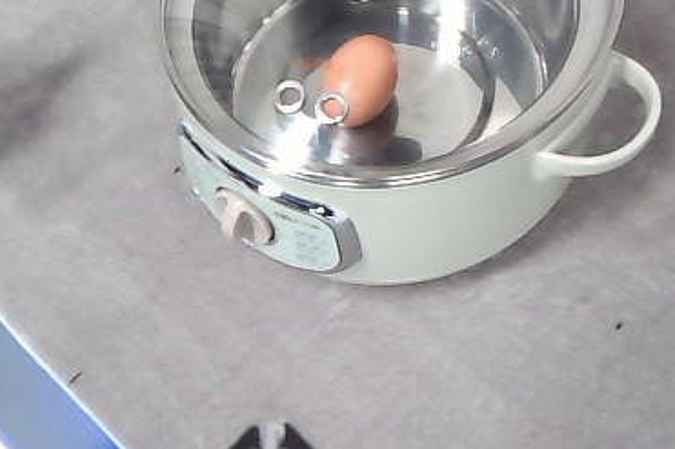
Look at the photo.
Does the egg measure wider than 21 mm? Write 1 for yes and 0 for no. 1
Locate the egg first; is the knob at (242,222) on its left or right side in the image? Left.
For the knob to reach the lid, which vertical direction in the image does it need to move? Up.
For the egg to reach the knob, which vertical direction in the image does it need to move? Down.
